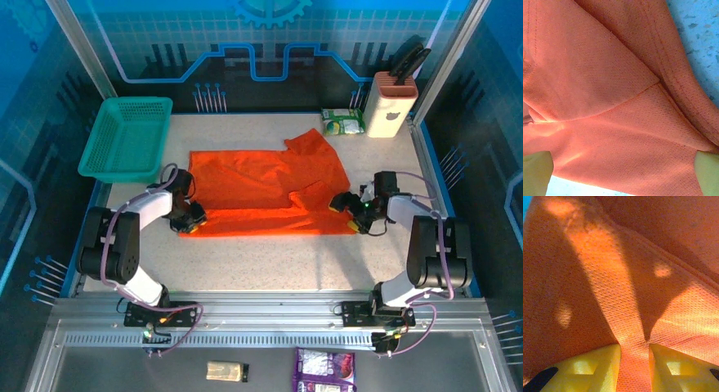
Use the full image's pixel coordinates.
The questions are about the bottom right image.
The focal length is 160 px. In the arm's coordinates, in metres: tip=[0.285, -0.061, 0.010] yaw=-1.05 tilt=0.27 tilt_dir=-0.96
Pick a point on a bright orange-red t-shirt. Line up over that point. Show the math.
Bright orange-red t-shirt: at (635, 298)
Going straight down, the gripper lands at: (632, 351)
Gap right in the picture ≈ 0.000 m
Gap up in the picture ≈ 0.037 m
Picture right, in the arm's axes = (cos(yaw), sin(yaw)) = (cos(-1.05), sin(-1.05)) = (0.498, -0.867)
Picture up, in the arm's axes = (-sin(yaw), cos(yaw)) = (0.867, 0.498)
Move = gap right × picture right + gap up × picture up = 0.000 × (0.498, -0.867) + 0.037 × (0.867, 0.498) = (0.032, 0.018) m
Target = tip + move = (0.285, -0.061) + (0.032, 0.018) = (0.317, -0.043) m
Length of the move = √(0.032² + 0.018²) = 0.037 m
Lined up before the move (within 0.02 m)? 0.037 ≥ 0.02, so no
